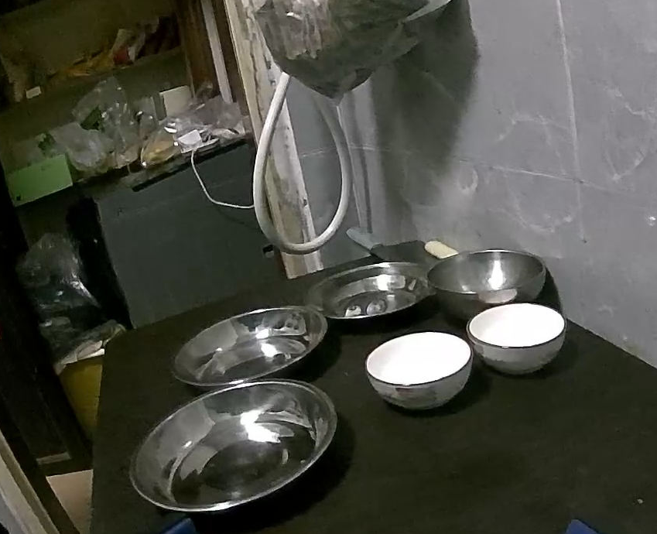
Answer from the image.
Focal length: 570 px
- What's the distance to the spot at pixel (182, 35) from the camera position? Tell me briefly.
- Roughly 81.1 in.
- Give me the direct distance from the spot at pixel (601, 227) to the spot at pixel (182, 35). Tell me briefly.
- About 78.2 in apart.
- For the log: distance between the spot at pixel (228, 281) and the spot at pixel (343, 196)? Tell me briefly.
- Around 22.2 in.
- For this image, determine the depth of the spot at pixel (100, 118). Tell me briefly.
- The spot at pixel (100, 118) sits about 81.1 in away.
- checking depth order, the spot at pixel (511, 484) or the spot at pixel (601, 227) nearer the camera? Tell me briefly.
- Pretty sure it's the spot at pixel (511, 484).
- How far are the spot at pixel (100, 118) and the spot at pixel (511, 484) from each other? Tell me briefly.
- 83.6 in or so.
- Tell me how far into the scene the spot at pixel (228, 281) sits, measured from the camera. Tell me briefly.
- 57.5 in or so.
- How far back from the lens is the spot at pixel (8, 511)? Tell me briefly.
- Looks like 39.2 in.
